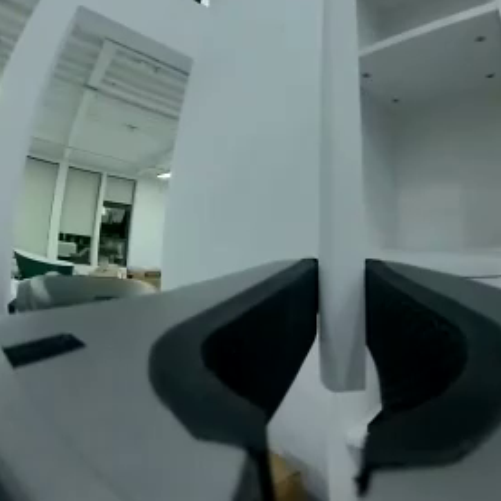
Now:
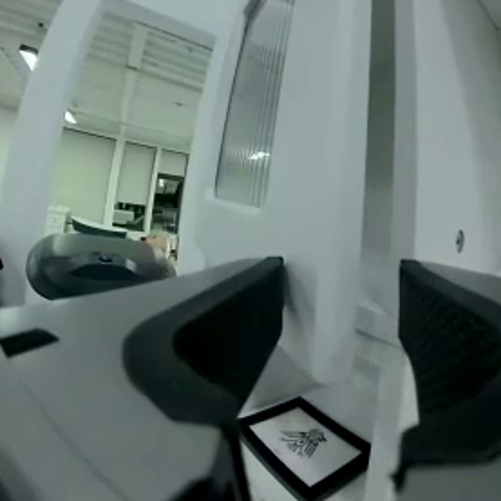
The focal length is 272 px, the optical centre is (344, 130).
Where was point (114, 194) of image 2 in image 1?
[58, 224]
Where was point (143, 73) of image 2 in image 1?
[101, 93]
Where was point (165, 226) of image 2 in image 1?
[112, 259]
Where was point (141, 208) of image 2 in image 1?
[85, 240]
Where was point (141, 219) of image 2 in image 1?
[86, 252]
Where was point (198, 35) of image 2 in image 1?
[171, 56]
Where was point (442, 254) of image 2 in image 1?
out of view
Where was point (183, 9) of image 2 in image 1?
[159, 29]
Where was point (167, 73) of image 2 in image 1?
[127, 94]
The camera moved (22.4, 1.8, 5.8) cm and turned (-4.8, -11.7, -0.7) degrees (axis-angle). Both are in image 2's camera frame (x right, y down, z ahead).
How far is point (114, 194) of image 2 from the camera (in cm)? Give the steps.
Match in image 1: (58, 224)
Lens distortion: too large to triangulate
Depth ≈ 432.2 cm
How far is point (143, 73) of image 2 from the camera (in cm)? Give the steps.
Match in image 1: (101, 93)
Lens distortion: too large to triangulate
Depth ≈ 235.5 cm
